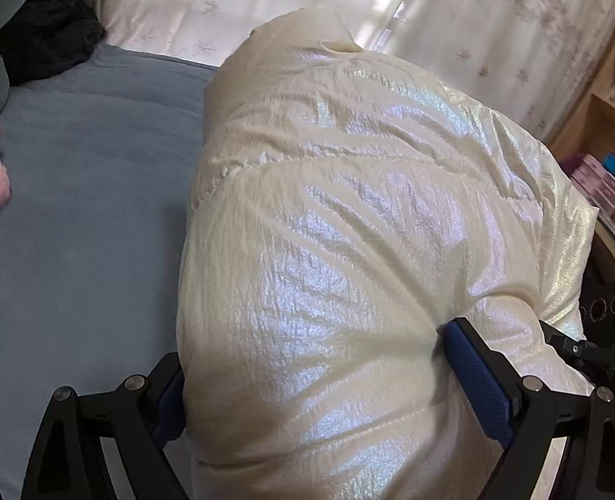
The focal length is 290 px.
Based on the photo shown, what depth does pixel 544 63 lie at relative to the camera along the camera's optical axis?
2.338ft

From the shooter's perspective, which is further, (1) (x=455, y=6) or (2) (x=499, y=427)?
(1) (x=455, y=6)

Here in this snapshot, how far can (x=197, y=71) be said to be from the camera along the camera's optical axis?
75.9 cm

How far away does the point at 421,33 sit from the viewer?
2.528ft

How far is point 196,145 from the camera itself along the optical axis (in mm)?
491

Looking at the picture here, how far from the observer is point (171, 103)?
1.824 feet

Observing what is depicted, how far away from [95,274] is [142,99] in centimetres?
46.6

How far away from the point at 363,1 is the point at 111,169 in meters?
0.907

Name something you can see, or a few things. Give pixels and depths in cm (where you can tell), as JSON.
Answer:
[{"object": "blue bed", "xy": [85, 186], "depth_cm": 32.6}, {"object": "cream puffer jacket", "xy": [332, 215]}]

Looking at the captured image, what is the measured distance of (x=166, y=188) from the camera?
391mm

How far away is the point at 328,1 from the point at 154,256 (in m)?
0.924

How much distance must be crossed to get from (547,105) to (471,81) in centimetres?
40.8

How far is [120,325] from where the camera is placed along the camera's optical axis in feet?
0.817

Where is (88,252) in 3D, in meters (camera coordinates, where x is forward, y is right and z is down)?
(0.277, -0.260, 0.004)

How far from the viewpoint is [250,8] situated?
693mm

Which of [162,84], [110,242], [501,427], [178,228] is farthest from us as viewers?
[162,84]

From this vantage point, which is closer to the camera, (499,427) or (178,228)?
(499,427)

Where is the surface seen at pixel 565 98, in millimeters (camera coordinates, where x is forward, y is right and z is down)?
(800, 1144, -682)
